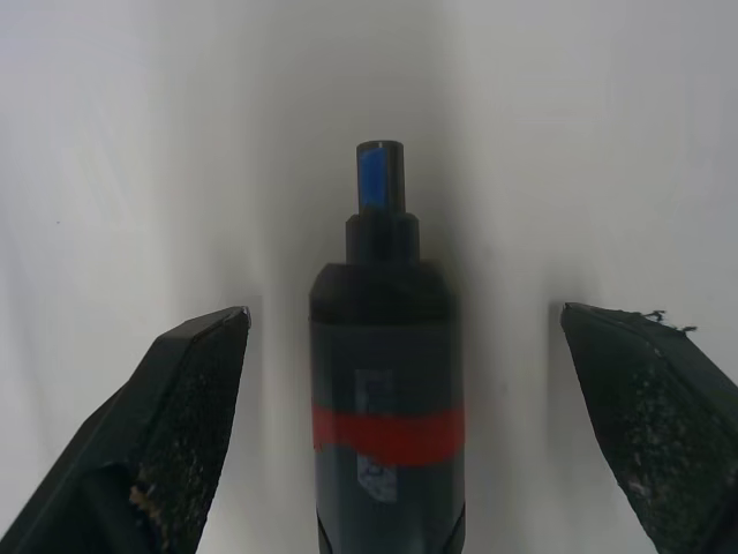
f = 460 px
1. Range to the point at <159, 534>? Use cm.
Close to 6.1 centimetres.
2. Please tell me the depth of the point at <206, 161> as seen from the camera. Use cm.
That's 12.0 centimetres.
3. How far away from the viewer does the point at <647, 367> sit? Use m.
0.070 metres, roughly.
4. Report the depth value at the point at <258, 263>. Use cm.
I'd estimate 11.8 centimetres.
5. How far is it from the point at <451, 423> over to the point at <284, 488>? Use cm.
About 5.0 centimetres.
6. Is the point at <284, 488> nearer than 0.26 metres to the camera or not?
yes
